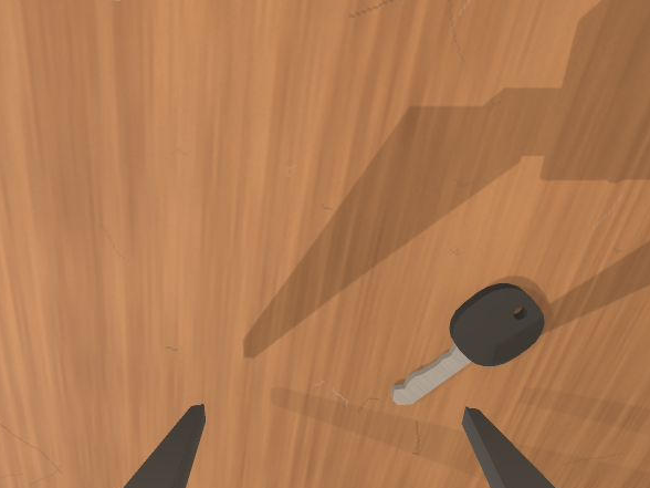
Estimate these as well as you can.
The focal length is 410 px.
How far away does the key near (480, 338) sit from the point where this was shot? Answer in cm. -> 12 cm
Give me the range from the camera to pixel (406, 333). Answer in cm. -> 12 cm
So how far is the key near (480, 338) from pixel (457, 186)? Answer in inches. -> 2 in
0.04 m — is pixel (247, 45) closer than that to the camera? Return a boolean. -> false
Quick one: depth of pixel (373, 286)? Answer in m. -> 0.11 m
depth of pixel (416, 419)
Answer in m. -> 0.13 m
